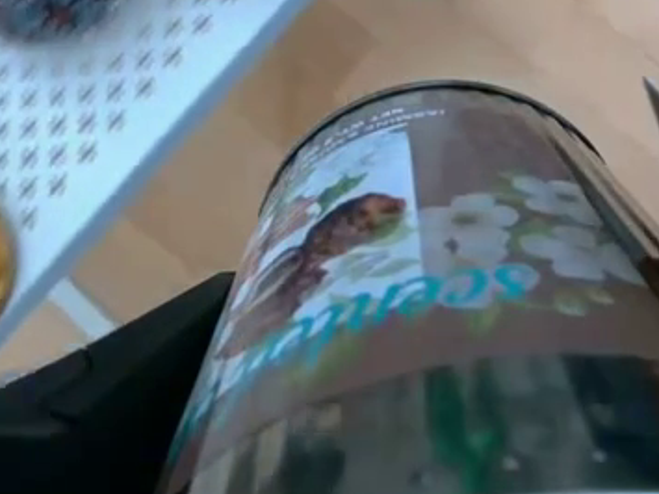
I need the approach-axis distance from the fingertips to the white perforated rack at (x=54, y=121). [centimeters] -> 12.0 centimeters
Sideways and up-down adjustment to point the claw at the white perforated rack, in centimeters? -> left: 13.9 centimeters; up: 0.5 centimeters
